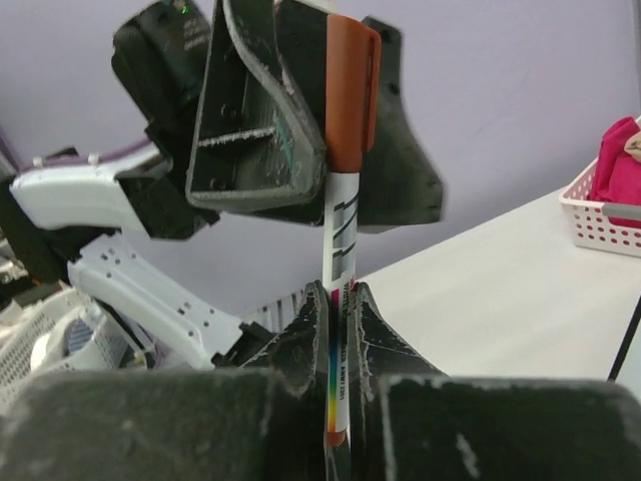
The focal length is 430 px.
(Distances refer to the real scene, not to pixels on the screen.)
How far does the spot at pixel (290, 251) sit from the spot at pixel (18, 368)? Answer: roughly 624 mm
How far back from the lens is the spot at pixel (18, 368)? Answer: roughly 909 mm
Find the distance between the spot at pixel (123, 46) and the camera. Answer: roughly 256 mm
